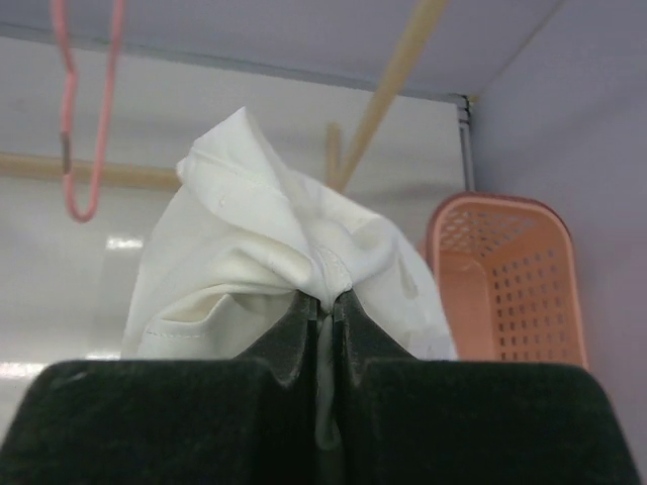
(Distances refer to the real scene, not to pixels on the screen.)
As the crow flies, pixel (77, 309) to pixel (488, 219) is 56.9 centimeters.
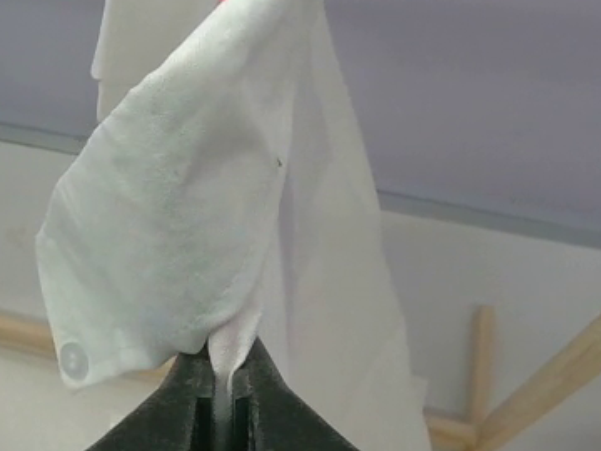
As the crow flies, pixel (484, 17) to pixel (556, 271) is 28.1 centimeters.
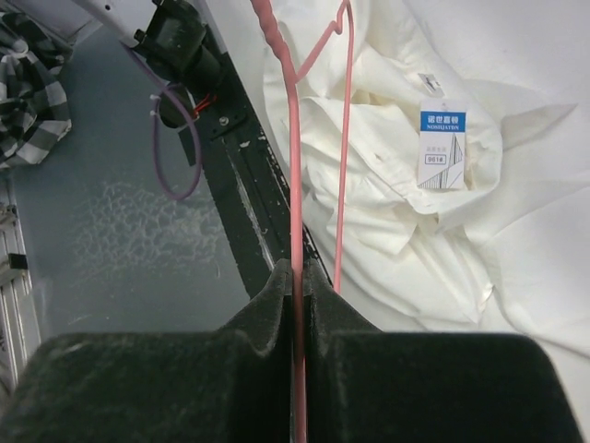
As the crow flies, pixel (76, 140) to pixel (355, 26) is 55.0 centimeters.
